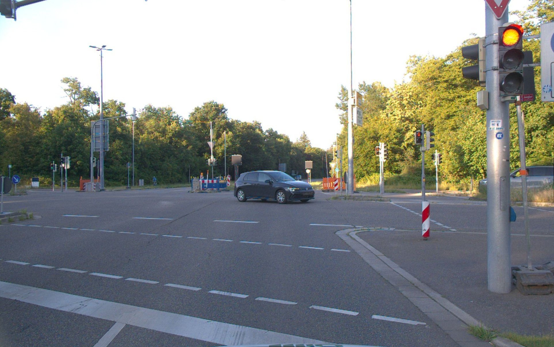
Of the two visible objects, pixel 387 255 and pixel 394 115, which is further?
pixel 394 115

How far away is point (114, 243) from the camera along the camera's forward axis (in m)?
9.88

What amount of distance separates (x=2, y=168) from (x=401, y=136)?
54492mm

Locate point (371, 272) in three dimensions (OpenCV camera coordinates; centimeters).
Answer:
(145, 145, 713)

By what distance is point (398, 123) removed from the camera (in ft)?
205

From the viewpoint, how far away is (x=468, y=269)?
23.4 feet

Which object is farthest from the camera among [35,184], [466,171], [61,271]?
[35,184]

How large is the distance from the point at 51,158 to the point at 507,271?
6575 cm

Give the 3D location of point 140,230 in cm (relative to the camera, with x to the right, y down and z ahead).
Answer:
(-356, 141, 1217)

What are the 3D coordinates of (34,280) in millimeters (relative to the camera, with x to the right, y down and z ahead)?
(-3428, 1434, 6622)

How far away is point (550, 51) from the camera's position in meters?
5.49

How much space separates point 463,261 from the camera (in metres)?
7.78

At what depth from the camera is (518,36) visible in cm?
561

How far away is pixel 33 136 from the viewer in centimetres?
6667

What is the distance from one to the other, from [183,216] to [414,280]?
10.5 meters

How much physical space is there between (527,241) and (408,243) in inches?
95.3

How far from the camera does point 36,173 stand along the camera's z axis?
65.2 m

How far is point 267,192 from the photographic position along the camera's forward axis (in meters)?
21.5

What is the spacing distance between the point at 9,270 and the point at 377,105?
73.0 meters

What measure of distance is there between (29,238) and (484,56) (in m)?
10.1

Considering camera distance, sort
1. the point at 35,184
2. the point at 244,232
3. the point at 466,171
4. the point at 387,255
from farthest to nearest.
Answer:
the point at 35,184 → the point at 466,171 → the point at 244,232 → the point at 387,255

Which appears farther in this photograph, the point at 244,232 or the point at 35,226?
the point at 35,226

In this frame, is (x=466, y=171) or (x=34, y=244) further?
(x=466, y=171)
